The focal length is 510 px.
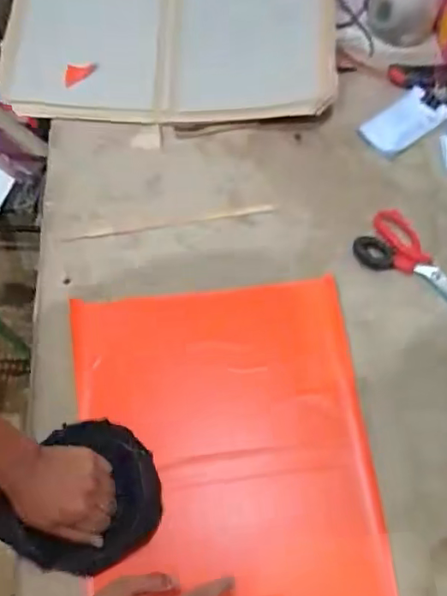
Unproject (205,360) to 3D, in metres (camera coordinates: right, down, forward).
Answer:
(-0.021, 0.085, 0.642)

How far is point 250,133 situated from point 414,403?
461 mm

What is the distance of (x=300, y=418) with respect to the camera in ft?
1.956

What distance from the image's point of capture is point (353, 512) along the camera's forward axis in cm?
53.0

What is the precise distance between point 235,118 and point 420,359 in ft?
1.450

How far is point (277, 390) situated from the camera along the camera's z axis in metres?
0.618

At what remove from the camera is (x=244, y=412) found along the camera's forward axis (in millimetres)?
608

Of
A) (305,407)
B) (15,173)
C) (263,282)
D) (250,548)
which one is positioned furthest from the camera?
(15,173)

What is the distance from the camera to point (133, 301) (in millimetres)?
678

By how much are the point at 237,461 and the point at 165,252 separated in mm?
303

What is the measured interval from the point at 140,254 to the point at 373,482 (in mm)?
424

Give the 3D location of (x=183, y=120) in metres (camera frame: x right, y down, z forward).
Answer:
(-0.054, -0.236, 0.849)

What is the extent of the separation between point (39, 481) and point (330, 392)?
1.158ft

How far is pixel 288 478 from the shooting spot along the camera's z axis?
552 millimetres

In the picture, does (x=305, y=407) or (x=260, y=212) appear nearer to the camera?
(x=305, y=407)

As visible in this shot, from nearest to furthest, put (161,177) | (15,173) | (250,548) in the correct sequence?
(250,548), (161,177), (15,173)

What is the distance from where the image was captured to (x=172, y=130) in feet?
2.784

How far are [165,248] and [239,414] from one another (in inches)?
9.93

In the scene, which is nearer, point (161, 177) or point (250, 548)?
point (250, 548)

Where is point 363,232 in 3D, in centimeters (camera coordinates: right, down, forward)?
(19.2, -7.5, 73.3)

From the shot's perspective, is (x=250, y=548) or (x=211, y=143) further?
(x=211, y=143)

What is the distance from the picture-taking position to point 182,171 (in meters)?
0.800

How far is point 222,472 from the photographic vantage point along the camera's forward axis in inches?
22.19
